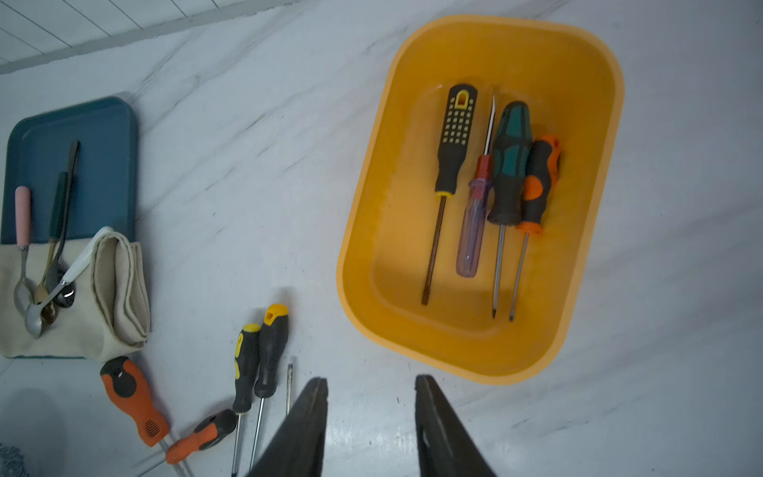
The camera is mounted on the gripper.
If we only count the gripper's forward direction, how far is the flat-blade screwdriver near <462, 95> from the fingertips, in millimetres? 197
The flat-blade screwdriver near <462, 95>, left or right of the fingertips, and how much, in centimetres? 7.6 to the right
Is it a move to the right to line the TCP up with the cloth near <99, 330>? no
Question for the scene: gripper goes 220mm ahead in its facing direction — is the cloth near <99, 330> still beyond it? no
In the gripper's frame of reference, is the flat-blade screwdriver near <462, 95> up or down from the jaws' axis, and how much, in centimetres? 8.8 up
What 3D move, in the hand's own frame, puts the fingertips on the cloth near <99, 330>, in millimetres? 311 to the left, 134 down and 162 forward
